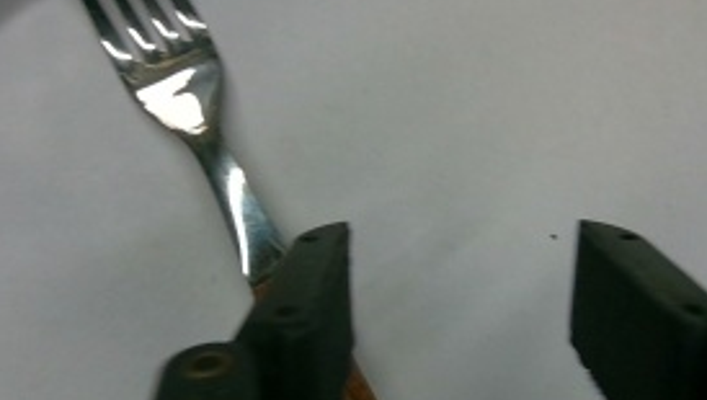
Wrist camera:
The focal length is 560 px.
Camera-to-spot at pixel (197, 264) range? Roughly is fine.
about 0.15 meters
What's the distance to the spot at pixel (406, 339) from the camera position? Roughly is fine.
about 0.14 meters
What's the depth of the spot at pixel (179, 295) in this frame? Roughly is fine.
about 0.14 meters
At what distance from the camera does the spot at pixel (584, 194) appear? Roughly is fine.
about 0.15 meters
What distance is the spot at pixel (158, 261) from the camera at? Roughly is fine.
about 0.15 meters
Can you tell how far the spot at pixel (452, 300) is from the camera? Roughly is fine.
about 0.14 meters
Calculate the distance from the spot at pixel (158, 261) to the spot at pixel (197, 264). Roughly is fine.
about 0.01 meters
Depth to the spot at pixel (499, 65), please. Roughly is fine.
about 0.15 meters
